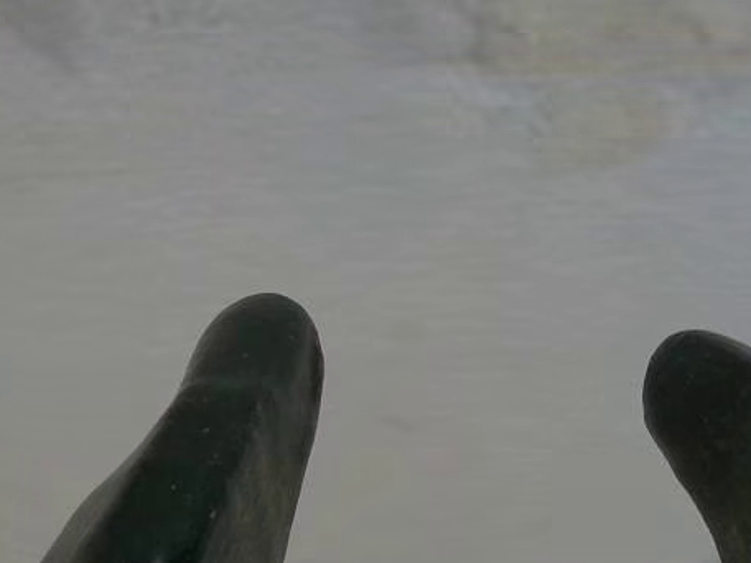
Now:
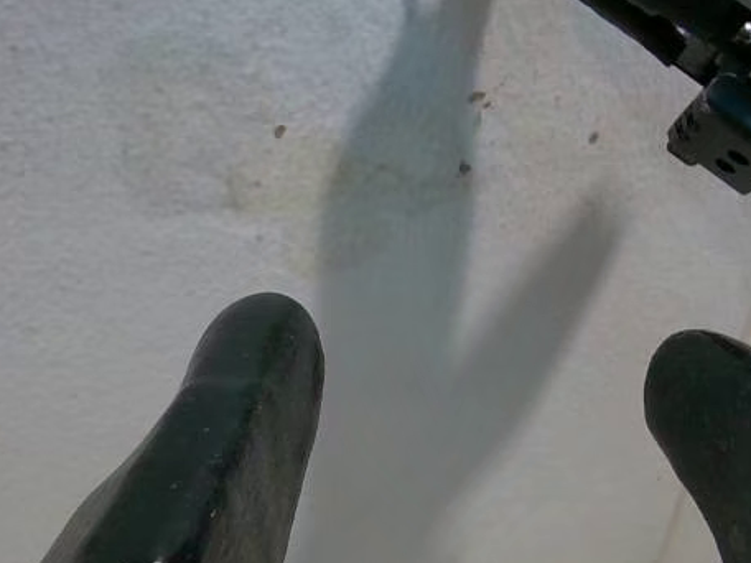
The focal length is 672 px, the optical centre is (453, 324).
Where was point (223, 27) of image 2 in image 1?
out of view
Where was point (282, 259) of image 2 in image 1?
[529, 145]
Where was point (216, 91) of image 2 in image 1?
out of view
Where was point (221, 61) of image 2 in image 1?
out of view
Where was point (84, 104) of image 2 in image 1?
out of view
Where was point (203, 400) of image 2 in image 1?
on the gripper
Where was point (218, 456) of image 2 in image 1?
on the gripper
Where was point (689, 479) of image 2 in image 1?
on the gripper
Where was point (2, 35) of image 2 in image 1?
out of view
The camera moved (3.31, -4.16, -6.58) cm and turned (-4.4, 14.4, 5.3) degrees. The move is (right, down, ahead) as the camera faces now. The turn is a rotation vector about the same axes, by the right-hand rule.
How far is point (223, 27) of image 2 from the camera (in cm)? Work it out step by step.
Same point in image 1: out of view, so can't triangulate
Depth ≈ 20.1 cm
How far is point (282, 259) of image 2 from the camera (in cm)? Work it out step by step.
Same point in image 1: (529, 145)
Lens distortion: small
With the camera's turn undone = (529, 145) rotated by (4.4, -14.4, -5.3) degrees = (339, 88)
Shift in y = 88 − 259 = -171 px
Pixels from centre = 88 − 324 = -236 px
Depth = (focal length × move down − pixels from centre × move ahead) / shift = (672 × (-4.16) − (-236) × (-6.58)) / (-171) = (-2795.52 − 1552.88) / (-171) = -4348.4 / (-171) = 25.4 cm
